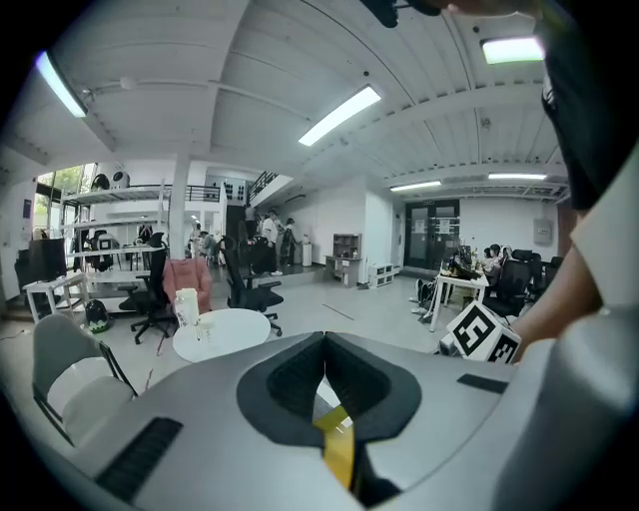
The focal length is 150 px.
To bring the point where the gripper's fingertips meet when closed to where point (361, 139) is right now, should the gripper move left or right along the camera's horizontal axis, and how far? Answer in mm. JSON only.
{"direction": "right", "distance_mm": 603}

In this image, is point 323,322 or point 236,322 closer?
point 236,322

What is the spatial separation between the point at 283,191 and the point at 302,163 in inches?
57.26

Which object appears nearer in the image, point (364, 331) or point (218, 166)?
point (364, 331)

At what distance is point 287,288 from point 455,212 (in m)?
5.507

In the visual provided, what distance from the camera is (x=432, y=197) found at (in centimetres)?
388.1

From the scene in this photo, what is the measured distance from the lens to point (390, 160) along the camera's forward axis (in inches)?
106.30

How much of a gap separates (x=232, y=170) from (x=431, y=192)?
31.224 ft

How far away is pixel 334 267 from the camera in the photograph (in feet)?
13.766

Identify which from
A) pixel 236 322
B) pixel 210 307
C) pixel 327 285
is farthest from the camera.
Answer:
pixel 327 285

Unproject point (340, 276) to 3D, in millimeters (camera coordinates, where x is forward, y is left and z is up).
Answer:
(3945, -468, -513)

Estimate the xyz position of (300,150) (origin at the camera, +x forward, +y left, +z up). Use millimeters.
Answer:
(2551, 450, 2086)

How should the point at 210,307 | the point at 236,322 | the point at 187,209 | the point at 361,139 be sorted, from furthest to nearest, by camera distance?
the point at 187,209 → the point at 361,139 → the point at 210,307 → the point at 236,322

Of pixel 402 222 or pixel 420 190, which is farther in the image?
pixel 402 222

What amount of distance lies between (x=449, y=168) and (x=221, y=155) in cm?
469.1

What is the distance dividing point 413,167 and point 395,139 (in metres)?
1.158

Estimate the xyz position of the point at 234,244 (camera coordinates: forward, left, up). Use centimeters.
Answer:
(131.4, 84.7, 13.0)

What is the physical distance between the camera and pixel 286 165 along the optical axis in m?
2.954

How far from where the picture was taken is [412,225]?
16.103ft

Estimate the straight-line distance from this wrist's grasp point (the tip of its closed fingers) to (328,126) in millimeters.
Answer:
2081

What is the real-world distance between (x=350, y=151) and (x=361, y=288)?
9.891ft

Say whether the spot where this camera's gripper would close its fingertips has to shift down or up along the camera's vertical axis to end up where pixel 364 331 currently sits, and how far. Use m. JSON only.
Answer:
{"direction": "down", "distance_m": 0.927}

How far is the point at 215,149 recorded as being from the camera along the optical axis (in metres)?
2.068

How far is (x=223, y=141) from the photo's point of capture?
6.559ft

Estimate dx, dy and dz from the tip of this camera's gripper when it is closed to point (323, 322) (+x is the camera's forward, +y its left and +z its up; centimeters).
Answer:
(196.8, -0.3, -89.0)

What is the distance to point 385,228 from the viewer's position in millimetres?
4095

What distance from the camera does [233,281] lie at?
1481 millimetres
